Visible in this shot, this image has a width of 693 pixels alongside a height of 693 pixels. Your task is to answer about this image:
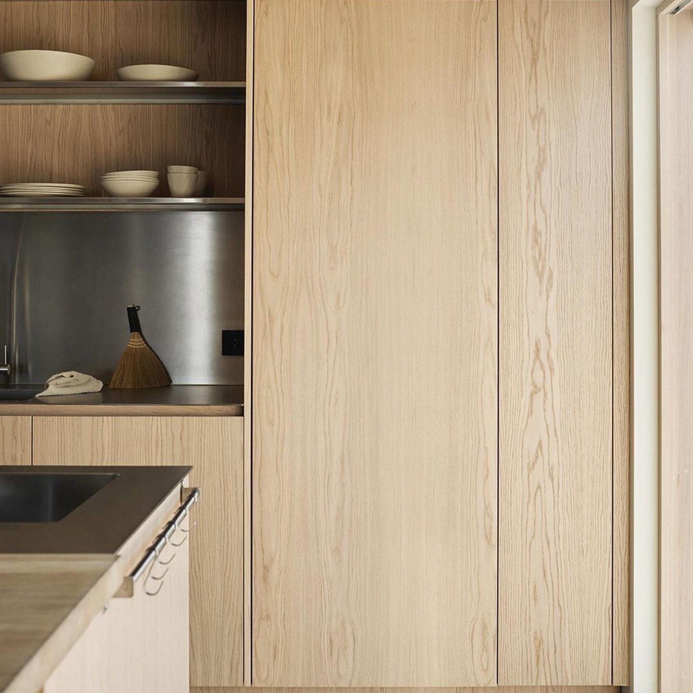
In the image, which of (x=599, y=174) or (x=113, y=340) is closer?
(x=599, y=174)

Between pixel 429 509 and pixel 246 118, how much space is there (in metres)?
1.28

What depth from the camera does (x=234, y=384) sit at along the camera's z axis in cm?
281

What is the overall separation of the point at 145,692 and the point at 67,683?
41cm

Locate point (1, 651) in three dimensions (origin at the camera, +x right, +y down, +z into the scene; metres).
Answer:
(-0.31, 0.28, 0.71)

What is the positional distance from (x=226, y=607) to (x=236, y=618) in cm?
5

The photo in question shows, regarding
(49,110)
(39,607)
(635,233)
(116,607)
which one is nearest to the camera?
(39,607)

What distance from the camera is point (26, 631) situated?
0.75 metres

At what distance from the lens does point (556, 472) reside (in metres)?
2.23

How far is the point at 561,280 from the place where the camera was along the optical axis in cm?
223

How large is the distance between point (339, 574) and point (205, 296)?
44.0 inches

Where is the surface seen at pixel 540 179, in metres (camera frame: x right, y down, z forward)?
(0.55, -0.48, 2.22)

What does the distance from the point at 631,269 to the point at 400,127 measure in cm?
78

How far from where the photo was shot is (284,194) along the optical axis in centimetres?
223

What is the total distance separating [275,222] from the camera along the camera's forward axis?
2.23 meters

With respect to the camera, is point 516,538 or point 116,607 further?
point 516,538

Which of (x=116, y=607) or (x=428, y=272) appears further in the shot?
(x=428, y=272)

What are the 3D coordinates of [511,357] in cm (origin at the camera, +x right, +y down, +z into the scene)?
(47, 3, 223)

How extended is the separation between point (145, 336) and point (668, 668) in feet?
6.49

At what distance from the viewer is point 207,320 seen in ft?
9.21

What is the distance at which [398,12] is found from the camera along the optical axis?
2.22 metres

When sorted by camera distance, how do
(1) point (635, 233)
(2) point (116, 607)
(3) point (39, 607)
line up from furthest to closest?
(1) point (635, 233)
(2) point (116, 607)
(3) point (39, 607)

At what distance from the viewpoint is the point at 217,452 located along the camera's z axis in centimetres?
224
